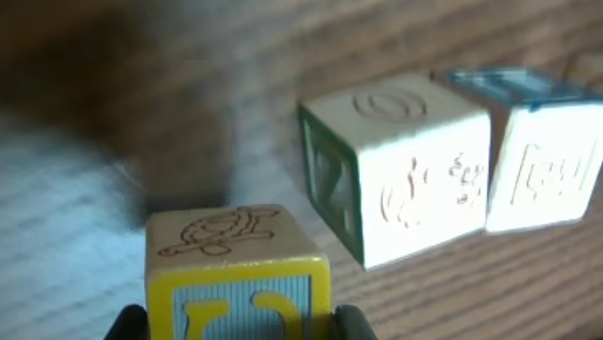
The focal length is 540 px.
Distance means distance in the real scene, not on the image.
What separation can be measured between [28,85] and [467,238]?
0.13 m

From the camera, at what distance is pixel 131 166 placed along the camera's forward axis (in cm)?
12.0

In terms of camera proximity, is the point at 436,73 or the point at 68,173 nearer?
the point at 68,173

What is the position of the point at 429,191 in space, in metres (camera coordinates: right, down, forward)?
(0.026, 0.004, 0.117)

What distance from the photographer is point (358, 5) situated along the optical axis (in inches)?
4.93

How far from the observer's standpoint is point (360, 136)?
0.11m

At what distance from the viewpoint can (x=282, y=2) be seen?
0.12 meters

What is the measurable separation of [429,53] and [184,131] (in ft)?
0.21

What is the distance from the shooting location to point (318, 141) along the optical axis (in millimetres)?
124

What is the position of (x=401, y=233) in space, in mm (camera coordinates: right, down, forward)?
(21, 13, 120)

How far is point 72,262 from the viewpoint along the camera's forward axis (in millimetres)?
125

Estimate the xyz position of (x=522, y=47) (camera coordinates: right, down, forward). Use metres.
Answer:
(0.058, -0.033, 0.150)

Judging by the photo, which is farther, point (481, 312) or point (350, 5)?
point (481, 312)

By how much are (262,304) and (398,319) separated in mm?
101

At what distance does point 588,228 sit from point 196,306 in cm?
15.8

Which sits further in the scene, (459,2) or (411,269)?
(411,269)

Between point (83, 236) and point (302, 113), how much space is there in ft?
0.20

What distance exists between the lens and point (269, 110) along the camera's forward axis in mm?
128

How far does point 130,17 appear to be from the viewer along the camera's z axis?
106 mm

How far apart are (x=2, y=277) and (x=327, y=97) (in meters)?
0.09

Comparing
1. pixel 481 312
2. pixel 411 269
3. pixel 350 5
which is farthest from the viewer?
pixel 481 312

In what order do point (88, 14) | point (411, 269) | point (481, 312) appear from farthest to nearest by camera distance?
point (481, 312)
point (411, 269)
point (88, 14)

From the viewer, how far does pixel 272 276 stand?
89 millimetres
